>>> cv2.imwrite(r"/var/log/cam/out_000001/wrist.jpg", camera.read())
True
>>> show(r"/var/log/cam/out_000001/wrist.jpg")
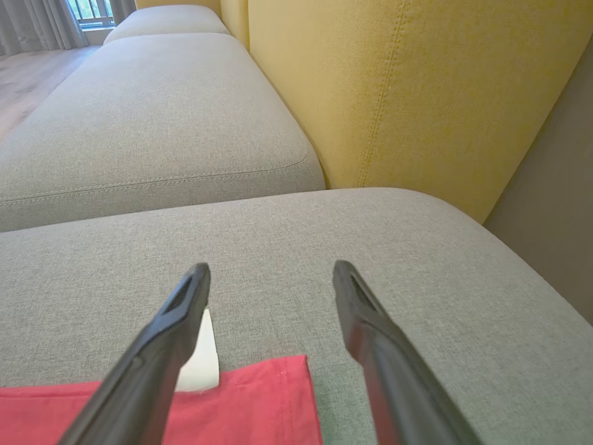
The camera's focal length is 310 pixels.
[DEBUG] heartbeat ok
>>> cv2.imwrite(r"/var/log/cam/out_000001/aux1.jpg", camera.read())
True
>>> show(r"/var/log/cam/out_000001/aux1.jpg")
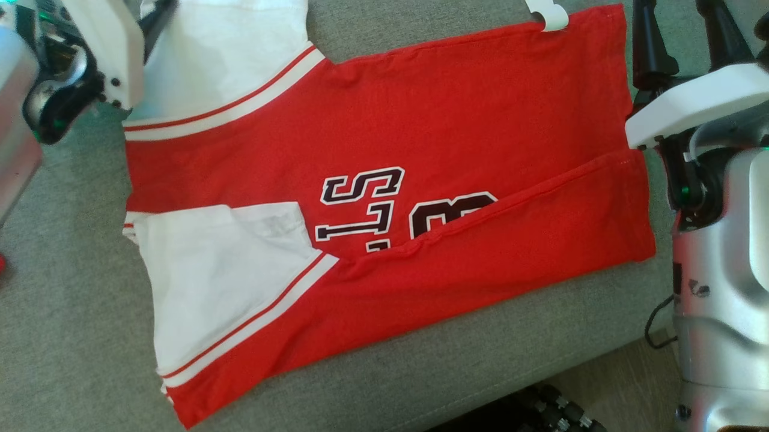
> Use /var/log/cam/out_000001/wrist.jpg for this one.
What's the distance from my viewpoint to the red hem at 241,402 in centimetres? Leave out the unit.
15.4
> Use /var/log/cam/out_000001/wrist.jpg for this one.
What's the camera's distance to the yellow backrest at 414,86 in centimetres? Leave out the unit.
40.2
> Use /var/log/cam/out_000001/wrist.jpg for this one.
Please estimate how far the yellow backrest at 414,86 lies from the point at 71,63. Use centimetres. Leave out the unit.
288.9
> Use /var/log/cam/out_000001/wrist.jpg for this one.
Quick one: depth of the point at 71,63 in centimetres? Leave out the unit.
228.2
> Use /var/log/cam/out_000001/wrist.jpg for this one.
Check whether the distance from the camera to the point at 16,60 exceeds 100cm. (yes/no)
yes
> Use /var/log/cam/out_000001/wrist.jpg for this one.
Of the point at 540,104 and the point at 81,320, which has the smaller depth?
point at 81,320
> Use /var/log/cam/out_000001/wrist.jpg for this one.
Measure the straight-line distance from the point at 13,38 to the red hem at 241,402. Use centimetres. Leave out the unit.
388.8
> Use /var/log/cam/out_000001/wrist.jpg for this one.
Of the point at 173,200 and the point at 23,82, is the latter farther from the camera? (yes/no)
yes
